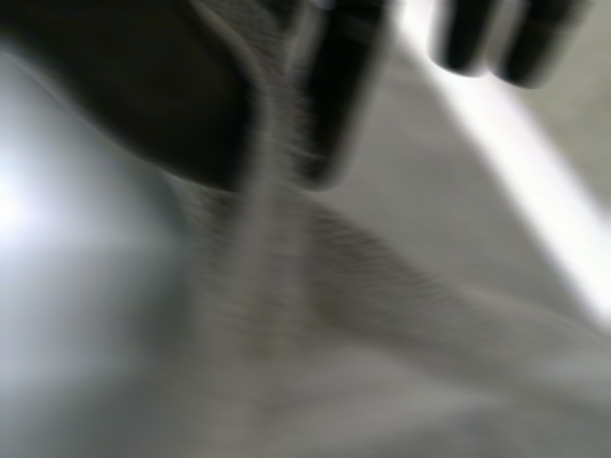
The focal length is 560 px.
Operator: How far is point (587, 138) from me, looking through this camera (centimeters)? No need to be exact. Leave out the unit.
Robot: 63
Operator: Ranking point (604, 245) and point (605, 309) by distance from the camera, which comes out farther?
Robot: point (604, 245)
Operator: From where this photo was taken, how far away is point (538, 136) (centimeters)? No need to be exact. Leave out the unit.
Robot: 65
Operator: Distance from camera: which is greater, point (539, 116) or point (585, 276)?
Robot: point (539, 116)
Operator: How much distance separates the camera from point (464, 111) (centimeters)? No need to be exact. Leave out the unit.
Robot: 53
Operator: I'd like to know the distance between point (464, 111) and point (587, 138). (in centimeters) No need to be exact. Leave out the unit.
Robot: 19
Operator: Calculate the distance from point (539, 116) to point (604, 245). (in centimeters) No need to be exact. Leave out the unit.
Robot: 19
